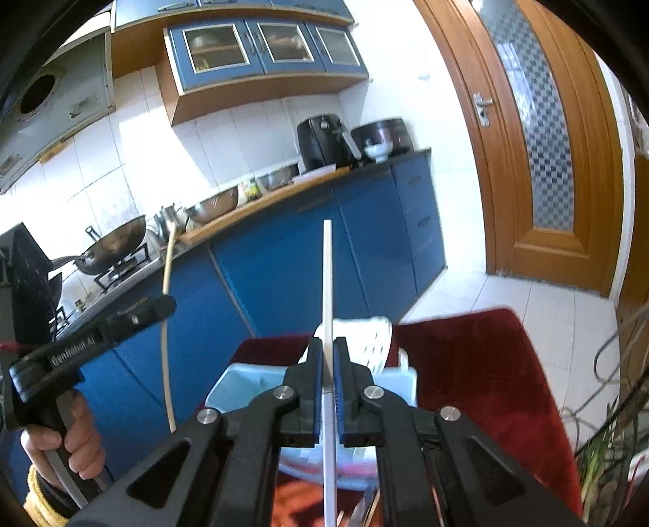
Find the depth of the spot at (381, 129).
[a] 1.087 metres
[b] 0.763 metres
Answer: [a] 1.087 metres
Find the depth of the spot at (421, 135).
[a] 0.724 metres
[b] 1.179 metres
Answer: [b] 1.179 metres
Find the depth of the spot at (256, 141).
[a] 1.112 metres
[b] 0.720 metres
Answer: [a] 1.112 metres
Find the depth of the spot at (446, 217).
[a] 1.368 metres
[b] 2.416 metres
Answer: [a] 1.368 metres
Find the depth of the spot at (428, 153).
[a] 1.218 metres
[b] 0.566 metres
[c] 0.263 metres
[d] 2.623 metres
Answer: [a] 1.218 metres
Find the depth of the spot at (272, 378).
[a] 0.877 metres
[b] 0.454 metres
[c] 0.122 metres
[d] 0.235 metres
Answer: [d] 0.235 metres
